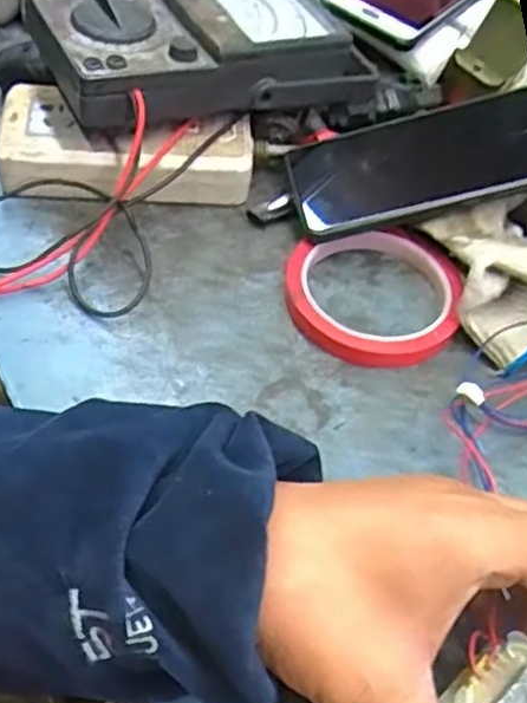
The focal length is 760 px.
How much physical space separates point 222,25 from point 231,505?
1.028 feet

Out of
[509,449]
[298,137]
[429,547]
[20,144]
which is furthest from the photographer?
[298,137]

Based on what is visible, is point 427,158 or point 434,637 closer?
point 434,637

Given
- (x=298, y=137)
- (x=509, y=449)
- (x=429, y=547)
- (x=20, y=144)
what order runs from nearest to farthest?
1. (x=429, y=547)
2. (x=509, y=449)
3. (x=20, y=144)
4. (x=298, y=137)

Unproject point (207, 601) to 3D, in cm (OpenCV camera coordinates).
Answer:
(-1.7, 7.7, 22.7)

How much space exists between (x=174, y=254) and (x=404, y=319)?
137mm

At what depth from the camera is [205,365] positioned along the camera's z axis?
39.9 centimetres

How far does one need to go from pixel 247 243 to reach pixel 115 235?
0.258 ft

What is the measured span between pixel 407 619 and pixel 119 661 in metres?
0.10

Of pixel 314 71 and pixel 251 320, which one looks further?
pixel 314 71

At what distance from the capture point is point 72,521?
9.42 inches

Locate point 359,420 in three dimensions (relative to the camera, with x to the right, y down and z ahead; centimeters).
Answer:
(4.9, 3.5, 38.8)

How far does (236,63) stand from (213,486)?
278mm

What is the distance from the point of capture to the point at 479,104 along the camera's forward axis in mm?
476

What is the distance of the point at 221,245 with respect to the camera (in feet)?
1.50

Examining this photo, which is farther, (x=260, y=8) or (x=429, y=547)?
(x=260, y=8)

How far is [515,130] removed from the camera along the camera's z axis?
442 mm

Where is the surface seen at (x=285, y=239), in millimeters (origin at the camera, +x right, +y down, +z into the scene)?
(13, -66, 464)

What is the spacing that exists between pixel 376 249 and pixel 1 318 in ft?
0.72

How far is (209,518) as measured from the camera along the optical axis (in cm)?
23.6

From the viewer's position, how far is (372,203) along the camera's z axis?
441 millimetres

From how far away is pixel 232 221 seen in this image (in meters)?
0.47

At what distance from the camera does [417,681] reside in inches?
9.20
